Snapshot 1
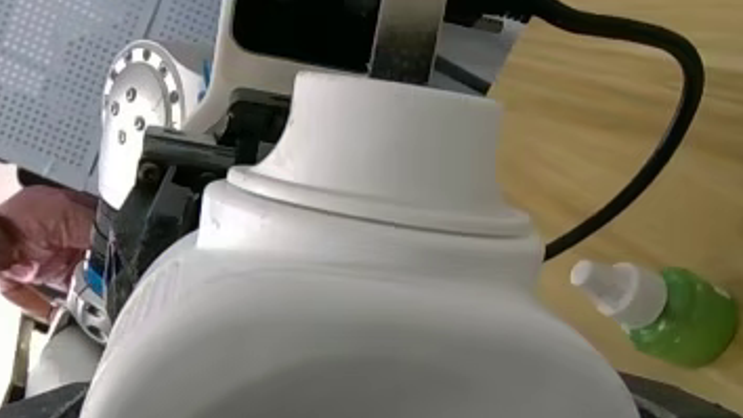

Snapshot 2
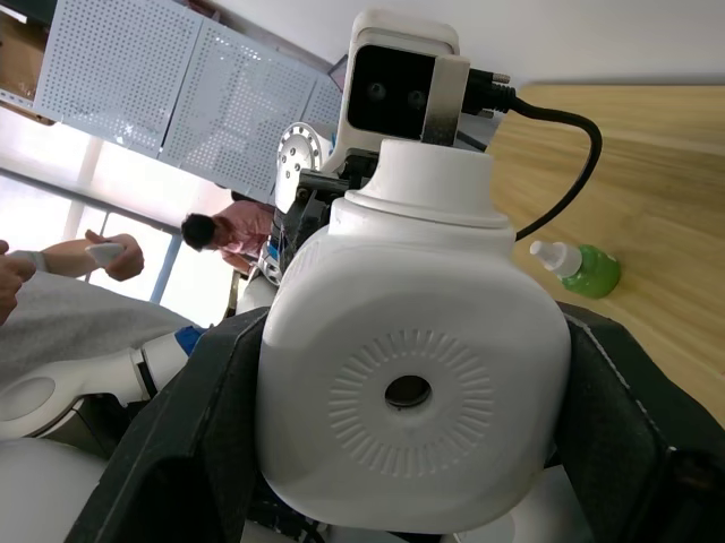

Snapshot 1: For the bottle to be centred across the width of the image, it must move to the left.
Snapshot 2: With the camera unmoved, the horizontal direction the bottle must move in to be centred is left.
